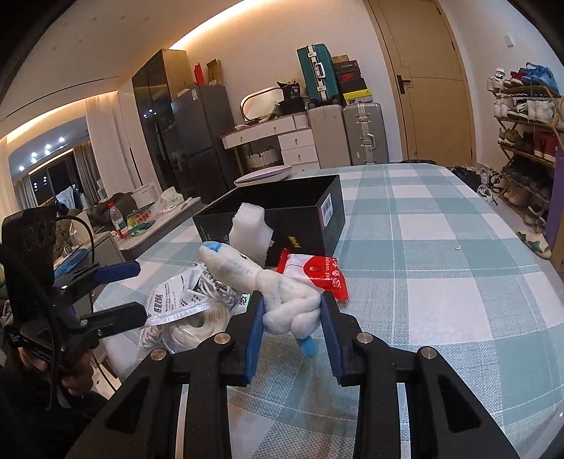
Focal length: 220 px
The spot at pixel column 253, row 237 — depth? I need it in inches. 7.6 in
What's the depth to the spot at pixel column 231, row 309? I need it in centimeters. 19.0 cm
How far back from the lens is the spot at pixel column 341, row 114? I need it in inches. 63.5 in
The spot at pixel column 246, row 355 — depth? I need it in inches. 2.9 in
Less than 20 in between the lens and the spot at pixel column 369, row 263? yes
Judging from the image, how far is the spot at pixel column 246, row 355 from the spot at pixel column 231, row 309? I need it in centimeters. 12.4 cm
